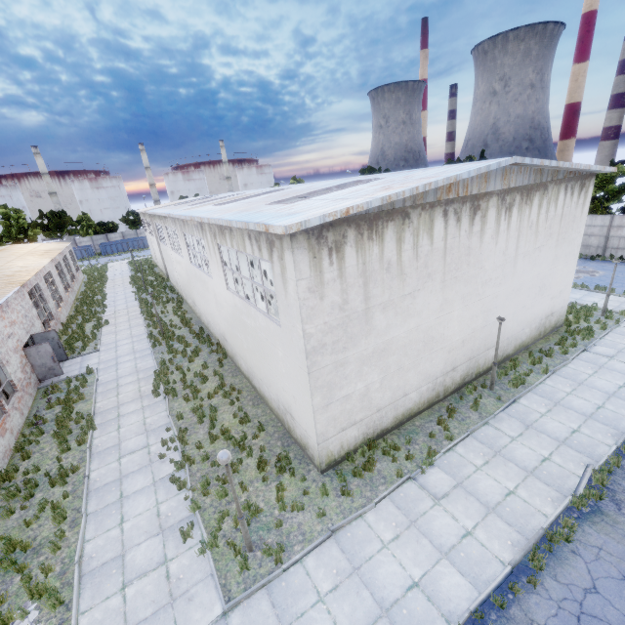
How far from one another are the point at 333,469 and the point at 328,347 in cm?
454

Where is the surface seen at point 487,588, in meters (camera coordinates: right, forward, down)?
(3.93, 7.00, 6.18)

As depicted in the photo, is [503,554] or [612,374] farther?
[612,374]

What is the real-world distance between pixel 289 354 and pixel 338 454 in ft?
12.9

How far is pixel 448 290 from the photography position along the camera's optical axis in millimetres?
11211

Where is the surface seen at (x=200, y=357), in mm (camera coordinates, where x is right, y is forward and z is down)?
(-6715, 18766, 2727)

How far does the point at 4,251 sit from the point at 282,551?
145 ft

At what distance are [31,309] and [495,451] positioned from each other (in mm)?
27004

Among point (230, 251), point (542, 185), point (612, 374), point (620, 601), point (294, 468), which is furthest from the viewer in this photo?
point (230, 251)

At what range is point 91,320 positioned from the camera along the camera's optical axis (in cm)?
2684

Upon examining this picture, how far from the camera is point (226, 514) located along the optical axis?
9.34 m

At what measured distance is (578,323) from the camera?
17.7m

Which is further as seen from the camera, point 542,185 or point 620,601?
point 542,185

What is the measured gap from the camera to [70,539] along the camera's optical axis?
920 centimetres

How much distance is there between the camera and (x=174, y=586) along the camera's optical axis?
7.80 m

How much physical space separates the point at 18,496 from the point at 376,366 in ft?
43.1

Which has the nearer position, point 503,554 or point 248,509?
point 503,554

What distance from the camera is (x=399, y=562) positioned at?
7.76m

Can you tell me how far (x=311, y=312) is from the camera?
8320 mm

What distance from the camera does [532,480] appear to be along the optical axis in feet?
30.7

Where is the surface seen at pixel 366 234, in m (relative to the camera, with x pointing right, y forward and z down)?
(1.49, 8.59, -2.13)

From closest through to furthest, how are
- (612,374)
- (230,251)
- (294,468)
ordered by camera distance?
(294,468) → (612,374) → (230,251)

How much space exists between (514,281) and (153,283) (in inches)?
1437
